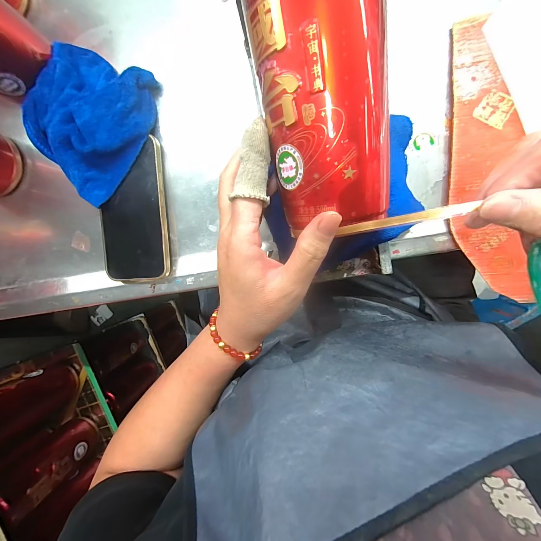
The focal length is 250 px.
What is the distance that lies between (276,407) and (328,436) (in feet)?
0.12

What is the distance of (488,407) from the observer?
0.16m

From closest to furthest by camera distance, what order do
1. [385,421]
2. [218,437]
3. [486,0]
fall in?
[385,421] < [218,437] < [486,0]

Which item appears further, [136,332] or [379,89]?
[136,332]

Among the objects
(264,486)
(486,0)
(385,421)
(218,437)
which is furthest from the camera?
(486,0)

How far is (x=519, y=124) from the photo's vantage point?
23.3 cm

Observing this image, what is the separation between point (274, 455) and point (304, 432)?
0.075ft

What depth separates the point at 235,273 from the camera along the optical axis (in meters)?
0.17

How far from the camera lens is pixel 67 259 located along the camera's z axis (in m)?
0.31

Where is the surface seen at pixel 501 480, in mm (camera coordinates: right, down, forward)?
(121, 109, 131)

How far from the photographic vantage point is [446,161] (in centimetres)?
25.1

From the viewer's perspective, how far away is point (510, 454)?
136mm

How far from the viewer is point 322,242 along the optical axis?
0.16m

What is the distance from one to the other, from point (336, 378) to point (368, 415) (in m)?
0.03

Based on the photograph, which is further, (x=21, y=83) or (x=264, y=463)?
(x=21, y=83)

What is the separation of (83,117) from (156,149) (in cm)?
6.7

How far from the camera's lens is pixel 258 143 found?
6.58 inches

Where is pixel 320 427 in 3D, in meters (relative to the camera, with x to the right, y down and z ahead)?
(0.032, 0.100, 0.160)

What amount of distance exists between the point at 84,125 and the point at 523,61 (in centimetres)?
41.2

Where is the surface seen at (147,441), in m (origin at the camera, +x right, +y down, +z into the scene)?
(-0.117, 0.163, 0.240)

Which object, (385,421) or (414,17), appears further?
(414,17)

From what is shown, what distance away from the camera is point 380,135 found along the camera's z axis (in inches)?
6.57

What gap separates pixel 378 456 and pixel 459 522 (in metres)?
0.04
